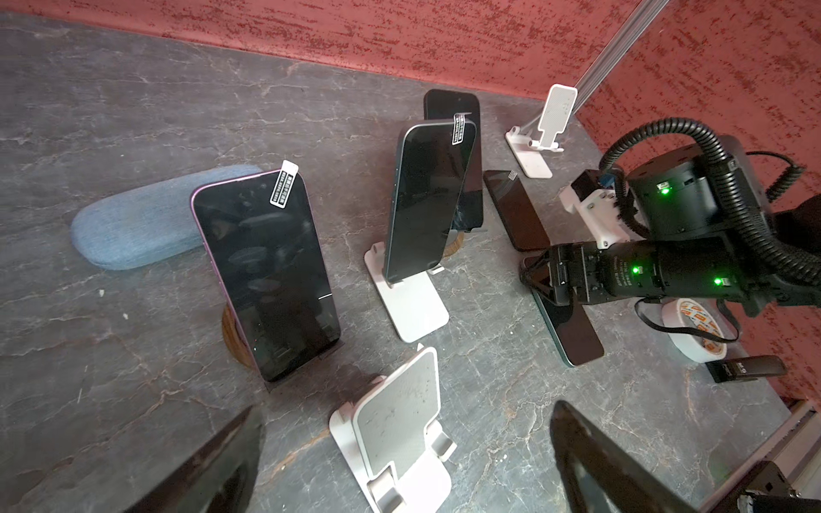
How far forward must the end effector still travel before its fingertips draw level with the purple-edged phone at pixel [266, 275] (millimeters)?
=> 118
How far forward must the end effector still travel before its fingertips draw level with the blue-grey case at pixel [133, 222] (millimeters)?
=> 177
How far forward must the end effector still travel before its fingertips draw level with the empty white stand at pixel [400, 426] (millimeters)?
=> 60
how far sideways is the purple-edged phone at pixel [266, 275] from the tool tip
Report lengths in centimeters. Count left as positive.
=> 9.8
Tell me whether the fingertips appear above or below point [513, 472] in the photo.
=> Above.
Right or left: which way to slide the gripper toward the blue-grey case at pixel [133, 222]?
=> left
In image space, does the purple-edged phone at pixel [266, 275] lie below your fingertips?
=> No.
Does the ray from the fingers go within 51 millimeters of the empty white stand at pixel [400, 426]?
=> No.
